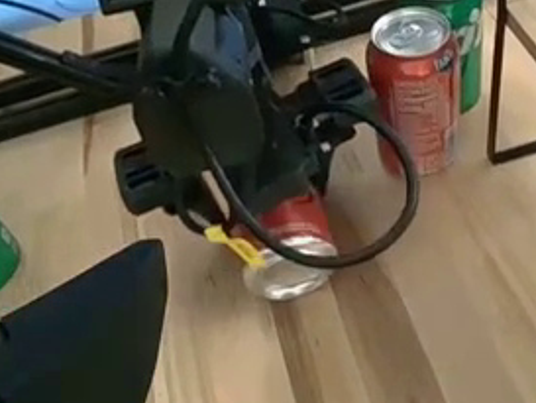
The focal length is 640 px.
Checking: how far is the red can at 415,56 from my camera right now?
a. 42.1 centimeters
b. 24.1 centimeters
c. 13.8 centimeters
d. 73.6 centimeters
a
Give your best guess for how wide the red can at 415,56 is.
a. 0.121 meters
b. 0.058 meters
b
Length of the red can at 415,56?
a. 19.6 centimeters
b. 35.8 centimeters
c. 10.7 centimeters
c
